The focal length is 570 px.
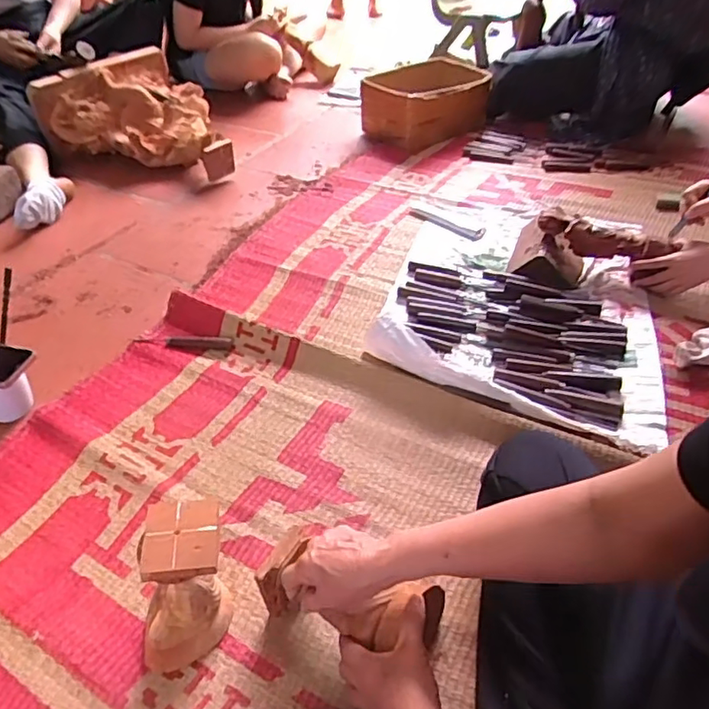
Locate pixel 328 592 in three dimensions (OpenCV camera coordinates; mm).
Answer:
(-25, 228, 549)

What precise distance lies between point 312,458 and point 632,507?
0.499 meters

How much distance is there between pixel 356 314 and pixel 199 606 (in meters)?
0.600

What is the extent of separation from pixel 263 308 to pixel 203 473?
0.392m

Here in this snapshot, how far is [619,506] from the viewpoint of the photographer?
1.334ft

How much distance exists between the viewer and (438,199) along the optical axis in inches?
53.12

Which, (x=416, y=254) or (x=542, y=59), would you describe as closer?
(x=416, y=254)

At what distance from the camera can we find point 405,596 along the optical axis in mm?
571

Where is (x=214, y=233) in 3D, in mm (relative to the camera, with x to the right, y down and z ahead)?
(-315, -272, 1283)

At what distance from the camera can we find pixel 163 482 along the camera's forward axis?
0.799 m

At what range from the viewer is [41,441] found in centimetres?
84.7

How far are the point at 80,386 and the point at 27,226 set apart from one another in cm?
57.9

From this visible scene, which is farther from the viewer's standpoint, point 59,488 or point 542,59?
point 542,59

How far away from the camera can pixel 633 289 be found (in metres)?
1.049

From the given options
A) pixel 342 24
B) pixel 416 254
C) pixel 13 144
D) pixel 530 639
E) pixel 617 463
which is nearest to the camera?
pixel 530 639

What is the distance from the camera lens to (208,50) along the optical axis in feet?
6.084

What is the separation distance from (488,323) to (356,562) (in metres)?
0.574

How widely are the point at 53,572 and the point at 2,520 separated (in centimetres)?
12.5

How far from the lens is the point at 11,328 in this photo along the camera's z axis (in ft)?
3.483

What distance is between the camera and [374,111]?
1.581 m

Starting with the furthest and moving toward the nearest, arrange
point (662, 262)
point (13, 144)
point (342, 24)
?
point (342, 24) → point (13, 144) → point (662, 262)

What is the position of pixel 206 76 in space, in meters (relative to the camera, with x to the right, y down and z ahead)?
(-0.502, -0.944, 1.942)
